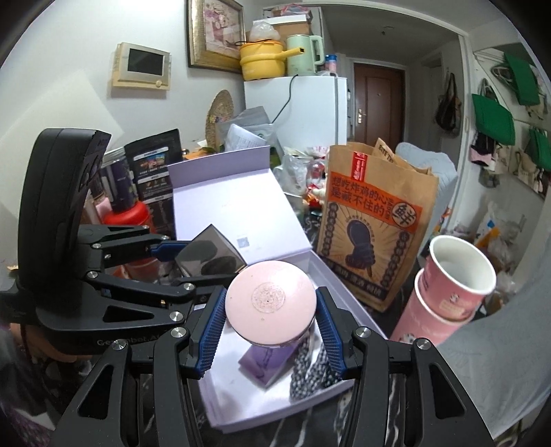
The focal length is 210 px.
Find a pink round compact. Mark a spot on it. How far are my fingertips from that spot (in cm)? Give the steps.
Where the fingertips would meet: pixel (273, 293), depth: about 12.9 cm
Pink round compact: pixel (270, 300), depth: about 10.6 cm
Ahead = object depth - fingertip depth = 10.6 - 12.9 = -2.3 cm
Right of the fingertips: about -0.1 cm
Down from the fingertips: about -0.2 cm
Straight-line distance = sqrt(ahead^2 + right^2 + down^2) = sqrt((-2.3)^2 + (-0.1)^2 + (-0.2)^2) = 2.3 cm
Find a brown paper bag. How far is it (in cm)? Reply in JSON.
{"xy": [379, 200], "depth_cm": 24.3}
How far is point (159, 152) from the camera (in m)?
0.39
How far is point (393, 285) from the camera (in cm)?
26.7
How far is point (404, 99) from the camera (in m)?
2.47
